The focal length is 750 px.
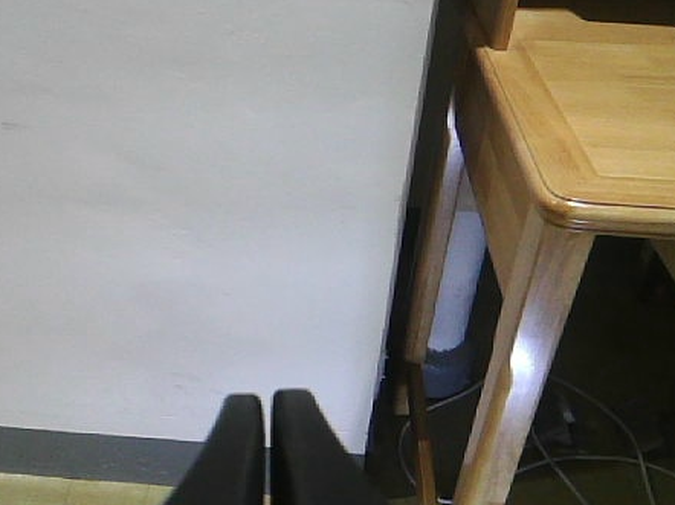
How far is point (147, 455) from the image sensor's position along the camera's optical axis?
116.3 centimetres

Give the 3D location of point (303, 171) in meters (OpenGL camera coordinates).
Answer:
(-0.040, 0.093, -0.873)

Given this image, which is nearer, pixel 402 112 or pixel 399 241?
pixel 402 112

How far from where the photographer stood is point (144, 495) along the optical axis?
1.178 meters

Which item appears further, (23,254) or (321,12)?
(23,254)

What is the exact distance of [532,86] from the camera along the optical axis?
2.357 feet

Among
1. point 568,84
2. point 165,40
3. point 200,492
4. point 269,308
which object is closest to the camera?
point 200,492

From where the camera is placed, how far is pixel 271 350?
1.038m

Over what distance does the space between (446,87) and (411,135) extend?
234mm

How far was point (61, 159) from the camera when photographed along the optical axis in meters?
0.862

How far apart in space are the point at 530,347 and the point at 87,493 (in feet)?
2.663

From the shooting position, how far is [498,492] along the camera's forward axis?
0.765m

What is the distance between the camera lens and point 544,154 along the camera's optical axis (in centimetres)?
60.7

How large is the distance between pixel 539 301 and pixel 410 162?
0.288 meters

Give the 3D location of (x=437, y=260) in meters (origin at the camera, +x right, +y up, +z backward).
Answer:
(0.157, -0.012, -1.212)

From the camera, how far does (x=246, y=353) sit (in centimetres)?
104.1

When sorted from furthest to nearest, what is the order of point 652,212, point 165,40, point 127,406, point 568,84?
point 127,406
point 165,40
point 568,84
point 652,212

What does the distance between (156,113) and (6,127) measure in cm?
17.7

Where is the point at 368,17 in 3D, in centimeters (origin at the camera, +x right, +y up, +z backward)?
(3.1, 23.7, -76.9)

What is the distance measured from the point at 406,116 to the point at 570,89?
178 mm

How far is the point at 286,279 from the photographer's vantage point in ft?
3.170

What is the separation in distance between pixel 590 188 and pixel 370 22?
314 mm
